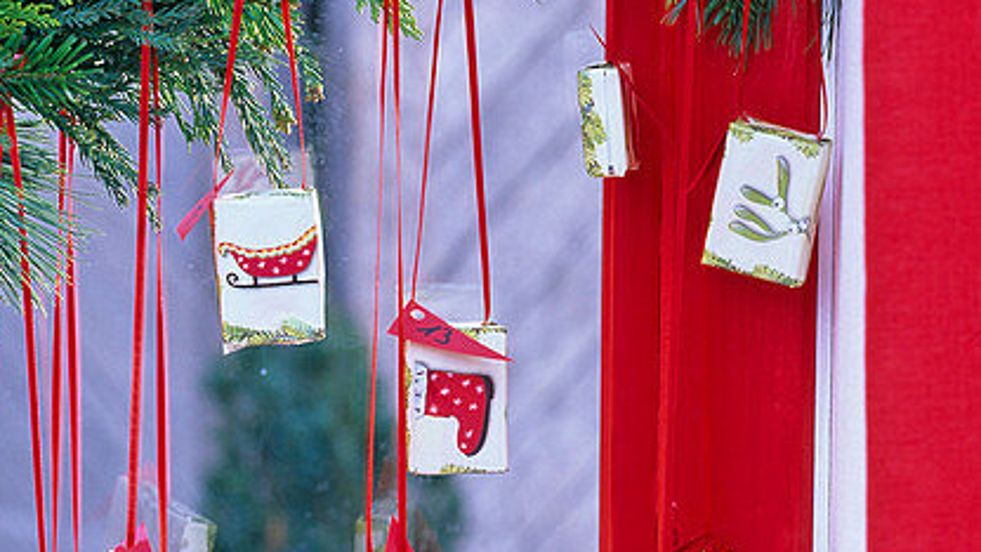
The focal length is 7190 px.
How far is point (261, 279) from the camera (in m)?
2.574
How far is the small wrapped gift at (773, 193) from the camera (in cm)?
262.2
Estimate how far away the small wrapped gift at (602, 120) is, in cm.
263.3
